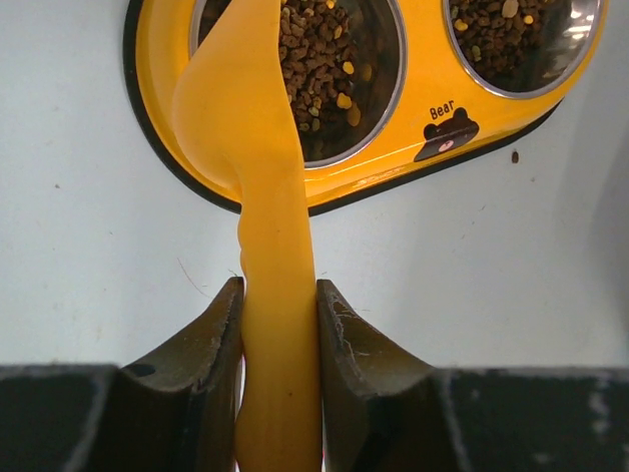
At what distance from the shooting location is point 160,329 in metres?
0.32

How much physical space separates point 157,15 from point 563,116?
351 mm

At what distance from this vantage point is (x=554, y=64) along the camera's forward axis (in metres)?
0.34

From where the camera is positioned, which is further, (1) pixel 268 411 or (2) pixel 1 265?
(2) pixel 1 265

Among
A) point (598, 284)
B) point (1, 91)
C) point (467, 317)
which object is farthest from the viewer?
point (598, 284)

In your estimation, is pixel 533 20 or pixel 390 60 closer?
pixel 390 60

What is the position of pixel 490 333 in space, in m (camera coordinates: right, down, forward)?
(0.169, 0.094, 0.423)

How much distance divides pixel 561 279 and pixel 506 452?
0.47 meters

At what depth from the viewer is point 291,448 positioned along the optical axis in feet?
0.35

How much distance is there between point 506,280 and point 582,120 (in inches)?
6.36

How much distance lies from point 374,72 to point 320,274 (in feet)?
0.51

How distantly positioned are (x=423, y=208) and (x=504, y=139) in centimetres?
9.3

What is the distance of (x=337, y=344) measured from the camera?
90mm

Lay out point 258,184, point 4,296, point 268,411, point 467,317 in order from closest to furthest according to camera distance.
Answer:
point 268,411
point 258,184
point 4,296
point 467,317

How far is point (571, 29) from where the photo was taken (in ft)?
1.11

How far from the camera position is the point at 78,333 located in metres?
0.29

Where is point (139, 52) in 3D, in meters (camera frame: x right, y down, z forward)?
(-0.112, -0.117, 0.268)

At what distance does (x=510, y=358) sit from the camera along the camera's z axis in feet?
1.44

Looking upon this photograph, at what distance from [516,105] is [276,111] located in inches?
10.00

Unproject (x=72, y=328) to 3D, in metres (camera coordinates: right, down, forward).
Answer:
(-0.171, 0.065, 0.293)

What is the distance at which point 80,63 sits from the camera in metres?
0.26

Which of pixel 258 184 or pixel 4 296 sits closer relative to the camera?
pixel 258 184

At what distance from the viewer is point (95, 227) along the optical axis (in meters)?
0.28
